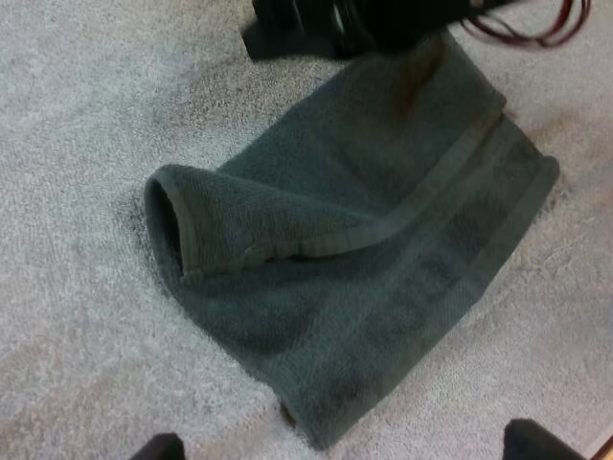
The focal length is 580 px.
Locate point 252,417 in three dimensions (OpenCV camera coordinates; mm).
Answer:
(-37, 98, 324)

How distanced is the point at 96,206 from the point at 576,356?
327 mm

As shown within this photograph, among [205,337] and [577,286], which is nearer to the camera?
[205,337]

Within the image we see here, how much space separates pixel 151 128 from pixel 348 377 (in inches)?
7.67

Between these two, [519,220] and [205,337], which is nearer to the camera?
[205,337]

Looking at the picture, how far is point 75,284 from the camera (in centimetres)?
32.2

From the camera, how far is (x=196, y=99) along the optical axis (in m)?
0.384

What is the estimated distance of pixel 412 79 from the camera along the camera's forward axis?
1.416ft

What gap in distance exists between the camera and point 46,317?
312mm

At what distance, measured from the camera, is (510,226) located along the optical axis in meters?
0.417

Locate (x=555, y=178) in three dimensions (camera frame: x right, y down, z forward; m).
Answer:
(0.181, -0.047, 0.450)

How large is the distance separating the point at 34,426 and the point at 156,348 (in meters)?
0.069

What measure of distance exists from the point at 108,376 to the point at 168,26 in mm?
234

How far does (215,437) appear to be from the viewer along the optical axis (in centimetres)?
31.5

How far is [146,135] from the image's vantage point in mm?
364

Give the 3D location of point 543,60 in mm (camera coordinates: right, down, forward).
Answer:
(189, -152, 497)

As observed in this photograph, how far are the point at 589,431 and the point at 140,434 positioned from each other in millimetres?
283

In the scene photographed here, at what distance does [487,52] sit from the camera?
0.476 m

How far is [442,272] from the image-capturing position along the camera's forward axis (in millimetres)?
384

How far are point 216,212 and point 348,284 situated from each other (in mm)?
91
